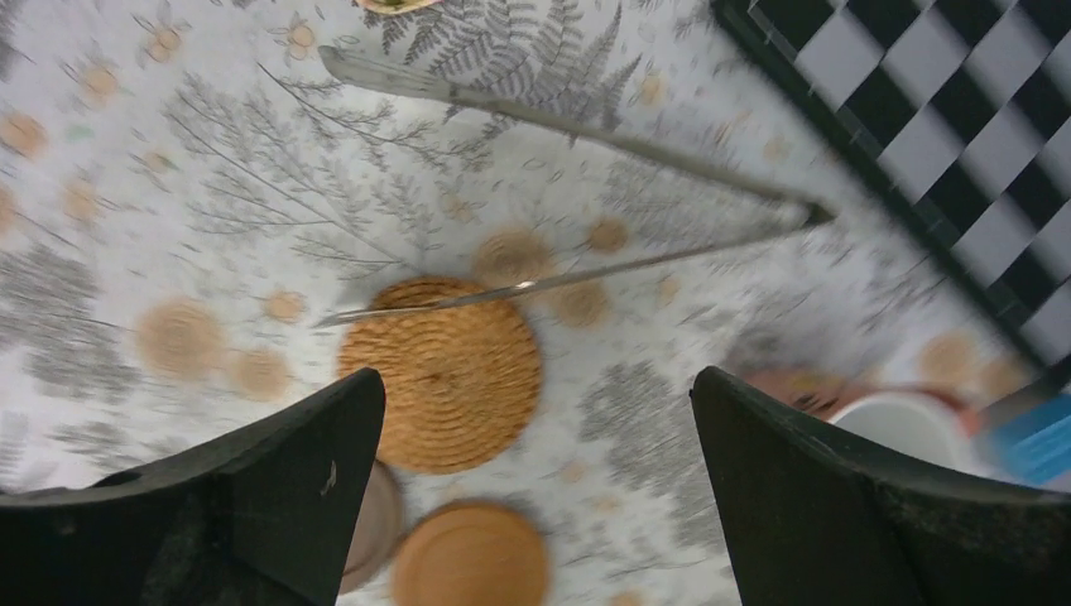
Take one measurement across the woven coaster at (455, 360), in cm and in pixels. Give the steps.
True span ~ 8.9 cm
Edge pixels: (432, 311), (455, 471)
Apparent span = sqrt((455 - 432)**2 + (471 - 311)**2) = 162 px
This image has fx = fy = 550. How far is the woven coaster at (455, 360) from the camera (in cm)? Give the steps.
Depth = focal length * true span / apparent span = 550 * 8.9 / 162 = 30.2 cm
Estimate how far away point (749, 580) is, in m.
0.109
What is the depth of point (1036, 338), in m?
0.325
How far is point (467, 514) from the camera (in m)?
0.302
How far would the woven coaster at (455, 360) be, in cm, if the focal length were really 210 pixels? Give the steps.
Depth = focal length * true span / apparent span = 210 * 8.9 / 162 = 11.5 cm
